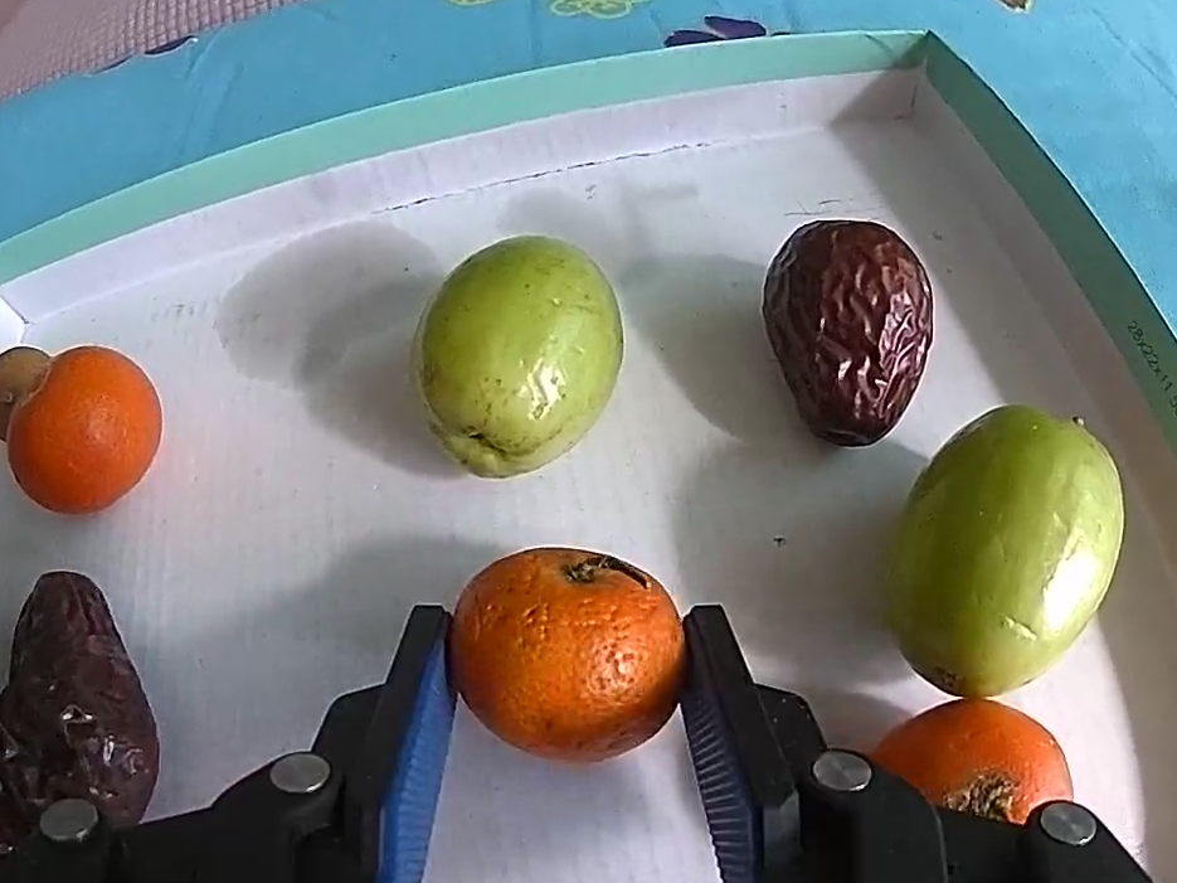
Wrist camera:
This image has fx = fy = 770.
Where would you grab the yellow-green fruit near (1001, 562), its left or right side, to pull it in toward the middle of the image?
left
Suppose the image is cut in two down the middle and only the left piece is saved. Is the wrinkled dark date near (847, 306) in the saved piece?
no
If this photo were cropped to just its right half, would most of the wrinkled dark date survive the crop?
yes
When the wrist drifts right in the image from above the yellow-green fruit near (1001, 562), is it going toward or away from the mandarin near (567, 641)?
away from
